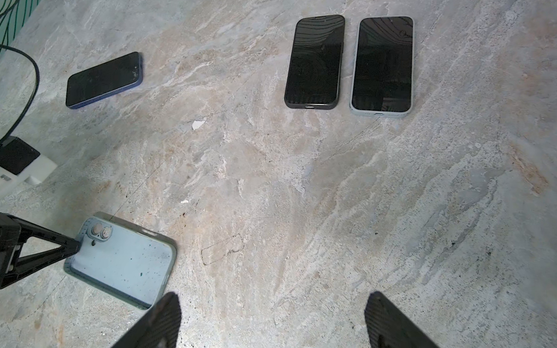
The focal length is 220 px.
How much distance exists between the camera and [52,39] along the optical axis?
0.482 meters

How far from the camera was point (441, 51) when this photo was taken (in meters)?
0.312

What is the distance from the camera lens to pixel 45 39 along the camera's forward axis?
1.589 feet

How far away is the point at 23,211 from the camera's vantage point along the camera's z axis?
0.342m

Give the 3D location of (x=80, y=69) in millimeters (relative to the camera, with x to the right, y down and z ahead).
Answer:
(-392, -193, 433)

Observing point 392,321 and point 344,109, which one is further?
point 344,109

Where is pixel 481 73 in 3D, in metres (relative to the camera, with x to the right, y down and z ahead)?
(0.253, -0.117, 0.291)

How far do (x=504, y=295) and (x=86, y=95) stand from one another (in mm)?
625

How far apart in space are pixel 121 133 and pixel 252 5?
0.307 meters

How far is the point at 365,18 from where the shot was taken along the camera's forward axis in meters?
0.352

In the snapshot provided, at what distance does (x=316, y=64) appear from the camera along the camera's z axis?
327 mm

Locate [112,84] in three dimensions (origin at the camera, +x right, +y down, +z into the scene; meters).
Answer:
(-0.293, -0.148, 0.389)

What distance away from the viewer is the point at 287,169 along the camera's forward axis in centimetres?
29.3

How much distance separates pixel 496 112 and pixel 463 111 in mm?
33

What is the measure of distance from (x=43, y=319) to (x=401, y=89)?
53.9cm

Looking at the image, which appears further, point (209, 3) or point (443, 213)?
point (209, 3)

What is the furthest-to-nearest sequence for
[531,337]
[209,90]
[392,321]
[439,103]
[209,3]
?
[209,3]
[209,90]
[439,103]
[531,337]
[392,321]

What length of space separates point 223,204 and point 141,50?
342 millimetres

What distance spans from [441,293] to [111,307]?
37.3cm

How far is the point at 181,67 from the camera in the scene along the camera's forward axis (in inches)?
15.18

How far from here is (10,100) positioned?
1.435 feet

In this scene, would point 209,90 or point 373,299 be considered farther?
point 209,90

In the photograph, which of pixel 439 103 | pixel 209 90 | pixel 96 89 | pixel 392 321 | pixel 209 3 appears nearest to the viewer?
pixel 392 321
